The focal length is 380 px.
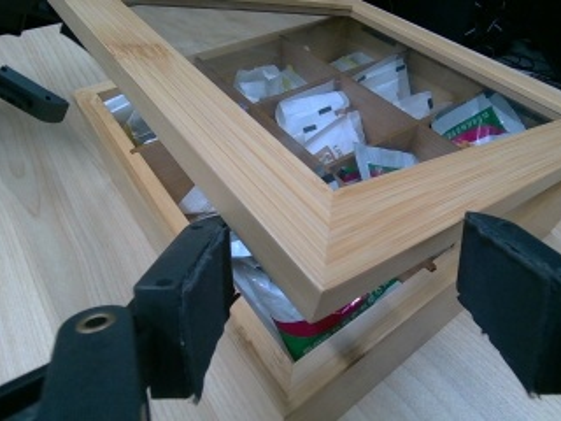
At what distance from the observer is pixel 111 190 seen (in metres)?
0.29

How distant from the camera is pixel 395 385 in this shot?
0.621 feet

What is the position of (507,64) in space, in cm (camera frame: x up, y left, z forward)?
(70.1, -108.6, 172.5)

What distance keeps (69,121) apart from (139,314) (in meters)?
0.34

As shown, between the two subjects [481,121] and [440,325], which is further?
[481,121]

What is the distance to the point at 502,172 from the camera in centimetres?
13.5

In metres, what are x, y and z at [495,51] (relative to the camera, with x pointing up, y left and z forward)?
(0.761, -1.029, 1.733)

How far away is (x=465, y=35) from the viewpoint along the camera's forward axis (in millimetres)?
1542

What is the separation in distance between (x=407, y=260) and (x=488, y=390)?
0.471 ft

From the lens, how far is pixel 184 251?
0.261 feet

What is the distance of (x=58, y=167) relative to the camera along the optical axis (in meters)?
0.31

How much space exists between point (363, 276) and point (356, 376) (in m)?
0.08

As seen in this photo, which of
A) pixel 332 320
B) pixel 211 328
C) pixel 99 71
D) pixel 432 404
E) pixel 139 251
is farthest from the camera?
pixel 99 71

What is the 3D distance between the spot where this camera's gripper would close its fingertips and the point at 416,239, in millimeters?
25

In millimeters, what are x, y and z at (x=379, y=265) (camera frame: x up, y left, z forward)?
(-12, -22, 84)

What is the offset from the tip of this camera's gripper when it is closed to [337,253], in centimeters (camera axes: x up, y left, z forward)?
(-0.1, 0.6, -2.7)

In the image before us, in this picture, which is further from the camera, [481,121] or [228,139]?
[481,121]

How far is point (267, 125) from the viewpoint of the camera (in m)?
0.22

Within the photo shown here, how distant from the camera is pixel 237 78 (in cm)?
27.4

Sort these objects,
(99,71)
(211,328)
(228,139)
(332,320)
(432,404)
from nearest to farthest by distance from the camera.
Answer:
(211,328) < (228,139) < (332,320) < (432,404) < (99,71)

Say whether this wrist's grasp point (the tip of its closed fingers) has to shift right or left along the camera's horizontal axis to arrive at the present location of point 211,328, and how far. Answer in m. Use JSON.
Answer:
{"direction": "left", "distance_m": 0.033}

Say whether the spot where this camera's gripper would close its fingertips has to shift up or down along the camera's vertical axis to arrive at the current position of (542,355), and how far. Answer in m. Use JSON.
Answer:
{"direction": "down", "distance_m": 0.018}

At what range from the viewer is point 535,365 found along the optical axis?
66mm

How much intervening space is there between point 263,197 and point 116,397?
5.4 cm

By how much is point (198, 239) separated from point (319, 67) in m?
0.22

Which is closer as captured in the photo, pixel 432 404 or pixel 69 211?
pixel 432 404

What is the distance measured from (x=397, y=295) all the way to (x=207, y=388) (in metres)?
0.11
